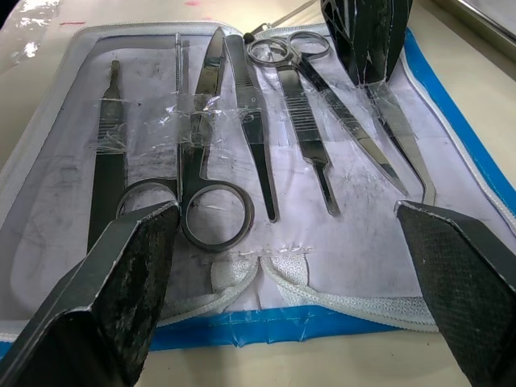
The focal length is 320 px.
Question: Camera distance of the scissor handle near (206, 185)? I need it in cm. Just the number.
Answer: 10.8

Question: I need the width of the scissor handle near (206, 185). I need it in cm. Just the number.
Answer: 2.3

